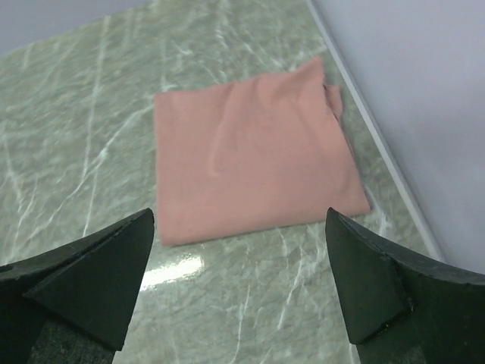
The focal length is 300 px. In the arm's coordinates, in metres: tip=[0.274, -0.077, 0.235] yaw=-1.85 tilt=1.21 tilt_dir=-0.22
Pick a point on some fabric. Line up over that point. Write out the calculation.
Fabric: at (255, 157)
Where the gripper would land: (273, 256)
Gap right in the image ≈ -0.020 m
Gap up in the image ≈ 0.119 m
Image right, in the arm's axes = (cos(yaw), sin(yaw)) = (cos(-1.85), sin(-1.85)) = (-0.276, -0.961)
Image up, in the arm's axes = (-sin(yaw), cos(yaw)) = (0.961, -0.276)
Move = gap right × image right + gap up × image up = -0.020 × (-0.276, -0.961) + 0.119 × (0.961, -0.276) = (0.120, -0.014) m
Goal = tip + move = (0.274, -0.077) + (0.120, -0.014) = (0.394, -0.091) m
Length of the move = √(0.120² + (-0.014)²) = 0.121 m
Already lined up (within 0.02 m)? 0.121 ≥ 0.02, so no
